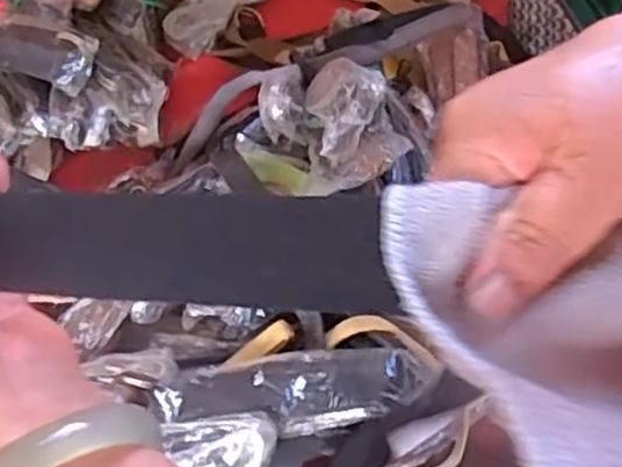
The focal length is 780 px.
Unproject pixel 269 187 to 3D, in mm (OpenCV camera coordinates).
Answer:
(-38, -46, 745)

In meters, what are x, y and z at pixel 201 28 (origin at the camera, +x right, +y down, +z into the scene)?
(-0.138, -0.262, 0.977)

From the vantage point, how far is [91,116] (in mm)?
868

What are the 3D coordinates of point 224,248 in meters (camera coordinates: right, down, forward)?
(-0.027, 0.003, 0.250)

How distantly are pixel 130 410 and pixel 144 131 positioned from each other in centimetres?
70.6

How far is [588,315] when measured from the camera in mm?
219

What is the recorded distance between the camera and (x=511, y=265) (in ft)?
0.695

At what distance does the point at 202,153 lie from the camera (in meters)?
0.939

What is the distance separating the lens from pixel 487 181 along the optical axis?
0.720 ft

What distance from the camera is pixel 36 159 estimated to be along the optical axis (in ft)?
3.011

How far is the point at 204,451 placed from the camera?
666mm

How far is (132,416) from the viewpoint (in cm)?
27.5

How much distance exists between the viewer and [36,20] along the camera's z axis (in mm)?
879
